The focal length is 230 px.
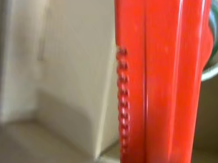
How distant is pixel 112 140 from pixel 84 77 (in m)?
0.072

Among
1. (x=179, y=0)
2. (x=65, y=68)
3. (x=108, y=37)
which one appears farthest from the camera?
(x=65, y=68)

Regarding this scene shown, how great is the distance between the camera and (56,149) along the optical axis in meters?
0.249

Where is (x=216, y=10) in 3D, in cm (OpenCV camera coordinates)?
(9.5, -6.5, 19.8)

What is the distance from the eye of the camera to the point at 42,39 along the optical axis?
30.9 cm

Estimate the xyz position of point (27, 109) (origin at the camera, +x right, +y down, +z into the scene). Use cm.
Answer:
(-10.0, 3.6, 31.7)

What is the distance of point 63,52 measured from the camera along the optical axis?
27.8 centimetres

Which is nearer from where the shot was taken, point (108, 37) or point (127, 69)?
point (127, 69)

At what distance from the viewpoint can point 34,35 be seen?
12.09 inches

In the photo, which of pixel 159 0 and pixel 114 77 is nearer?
pixel 159 0

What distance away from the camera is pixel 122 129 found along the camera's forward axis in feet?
0.239

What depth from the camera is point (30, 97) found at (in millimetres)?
317

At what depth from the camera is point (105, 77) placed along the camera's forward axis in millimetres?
227

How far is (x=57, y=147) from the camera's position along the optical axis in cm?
25.3

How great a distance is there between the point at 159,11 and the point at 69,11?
0.227 meters

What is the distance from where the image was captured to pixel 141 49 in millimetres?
63

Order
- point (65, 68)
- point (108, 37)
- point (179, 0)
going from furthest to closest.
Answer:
point (65, 68) → point (108, 37) → point (179, 0)

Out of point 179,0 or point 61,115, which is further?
point 61,115

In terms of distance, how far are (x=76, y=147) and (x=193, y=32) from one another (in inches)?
8.68

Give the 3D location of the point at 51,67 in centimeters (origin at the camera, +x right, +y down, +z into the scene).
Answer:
(-6.5, -1.6, 29.5)

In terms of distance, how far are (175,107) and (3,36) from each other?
1.256ft

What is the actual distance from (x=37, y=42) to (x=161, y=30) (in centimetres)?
27.0

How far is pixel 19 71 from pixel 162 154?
0.266 m
